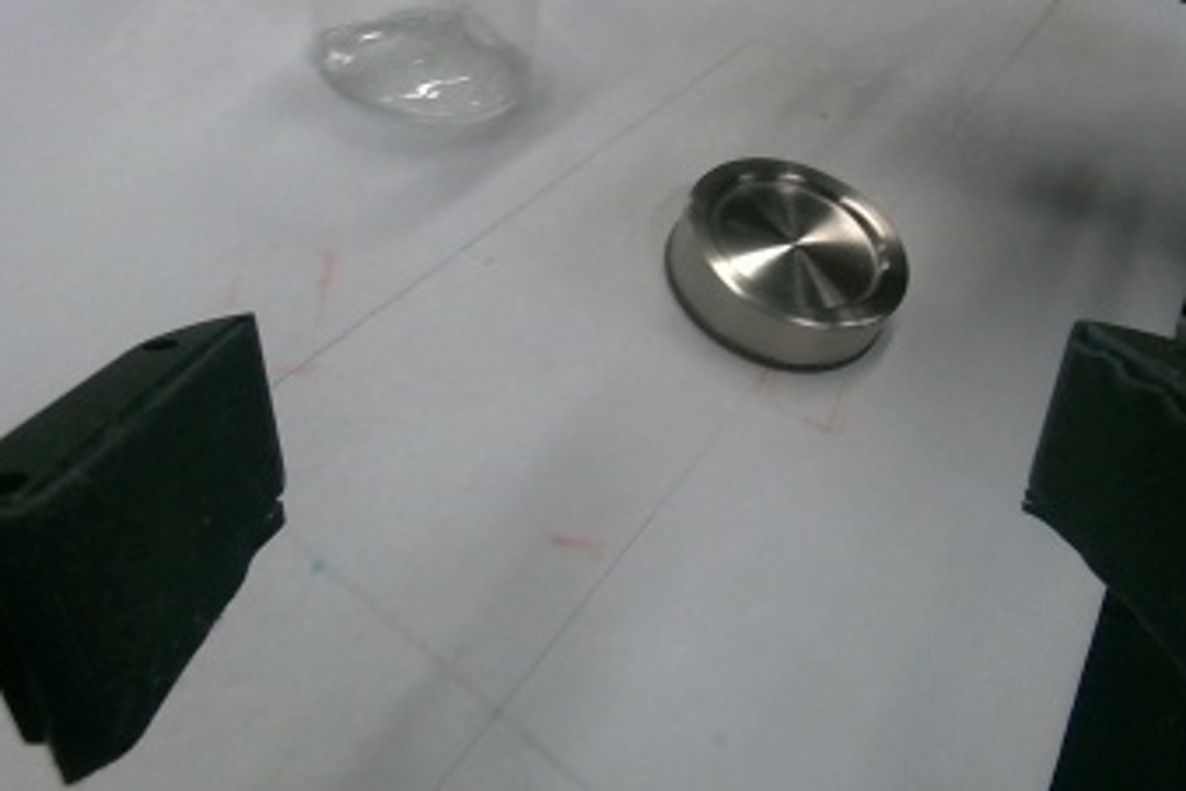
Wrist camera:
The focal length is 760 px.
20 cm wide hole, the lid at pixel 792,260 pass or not yep
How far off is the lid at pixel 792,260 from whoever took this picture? 8.9 in
